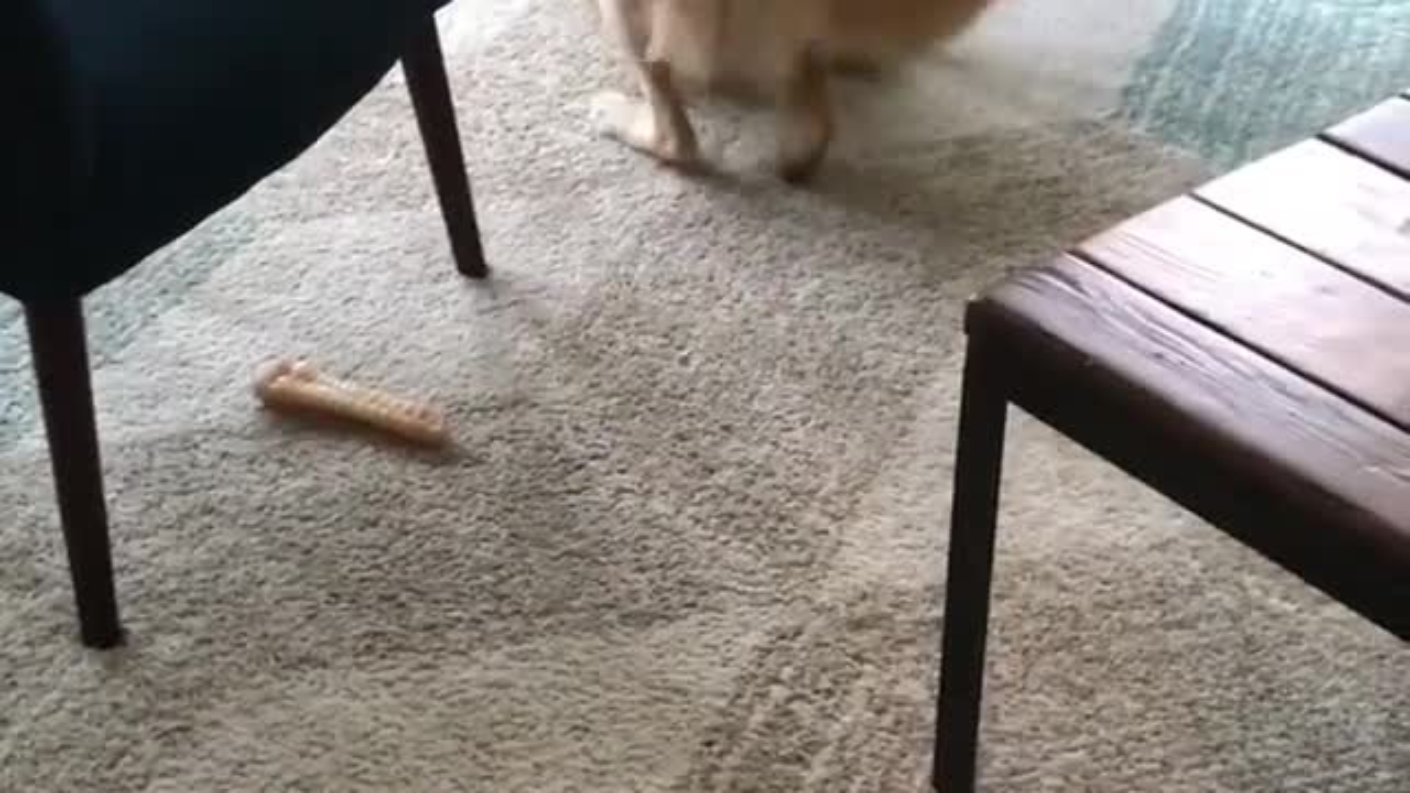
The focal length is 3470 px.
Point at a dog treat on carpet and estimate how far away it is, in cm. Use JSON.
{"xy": [346, 402], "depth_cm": 298.5}
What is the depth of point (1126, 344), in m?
2.344
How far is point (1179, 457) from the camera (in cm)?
230.8
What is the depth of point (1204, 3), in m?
3.527
